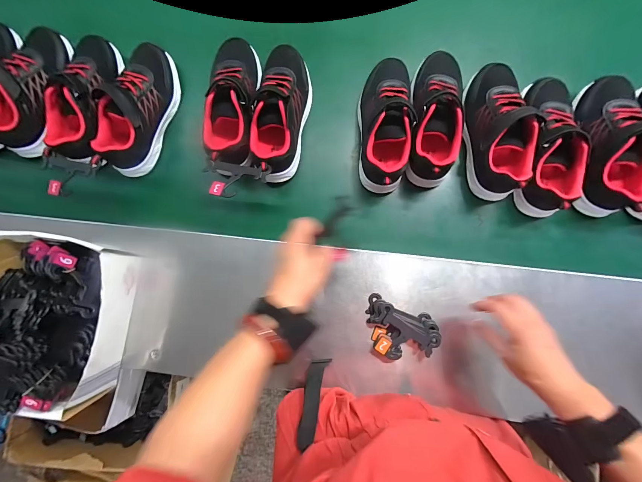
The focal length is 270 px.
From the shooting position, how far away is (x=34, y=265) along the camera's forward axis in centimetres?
38.8

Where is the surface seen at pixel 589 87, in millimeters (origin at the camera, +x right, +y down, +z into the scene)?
(460, -262, 469)

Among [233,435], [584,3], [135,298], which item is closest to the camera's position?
[233,435]

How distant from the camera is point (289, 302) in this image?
322mm

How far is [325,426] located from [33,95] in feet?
2.401

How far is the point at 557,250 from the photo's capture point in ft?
1.575

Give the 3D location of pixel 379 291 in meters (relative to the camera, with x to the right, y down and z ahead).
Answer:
(0.098, 0.085, 0.461)

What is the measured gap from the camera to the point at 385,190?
484 millimetres

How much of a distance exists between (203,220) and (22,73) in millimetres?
389

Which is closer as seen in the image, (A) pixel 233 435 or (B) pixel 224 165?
(A) pixel 233 435

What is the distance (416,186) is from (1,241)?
671 mm

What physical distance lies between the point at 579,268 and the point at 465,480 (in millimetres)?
489

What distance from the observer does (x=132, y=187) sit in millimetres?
555

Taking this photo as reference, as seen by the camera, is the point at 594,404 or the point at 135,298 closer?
the point at 594,404

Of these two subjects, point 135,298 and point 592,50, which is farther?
point 592,50

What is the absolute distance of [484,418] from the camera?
16.80 inches

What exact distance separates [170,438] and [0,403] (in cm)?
31.8

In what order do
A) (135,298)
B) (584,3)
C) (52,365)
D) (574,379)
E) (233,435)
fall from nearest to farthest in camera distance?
(233,435)
(574,379)
(52,365)
(135,298)
(584,3)

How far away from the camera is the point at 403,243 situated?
505 mm

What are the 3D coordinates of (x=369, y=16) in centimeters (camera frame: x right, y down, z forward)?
(15.8, -73.1, 89.1)

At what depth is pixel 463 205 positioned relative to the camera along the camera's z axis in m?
0.492

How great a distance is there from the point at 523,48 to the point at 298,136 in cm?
76.7

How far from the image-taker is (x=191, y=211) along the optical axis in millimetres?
654
